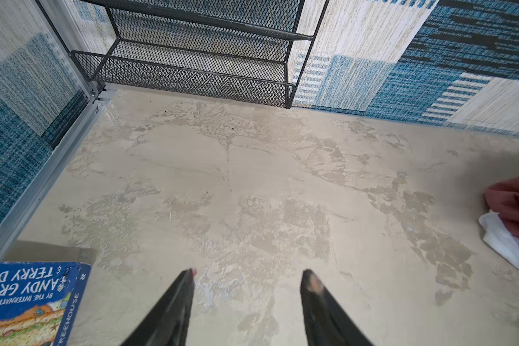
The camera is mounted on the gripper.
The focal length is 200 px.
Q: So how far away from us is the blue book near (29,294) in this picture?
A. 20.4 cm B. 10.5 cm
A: A
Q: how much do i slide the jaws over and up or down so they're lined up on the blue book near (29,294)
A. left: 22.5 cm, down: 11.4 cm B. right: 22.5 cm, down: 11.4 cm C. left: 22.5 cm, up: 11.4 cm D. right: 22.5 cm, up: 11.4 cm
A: A
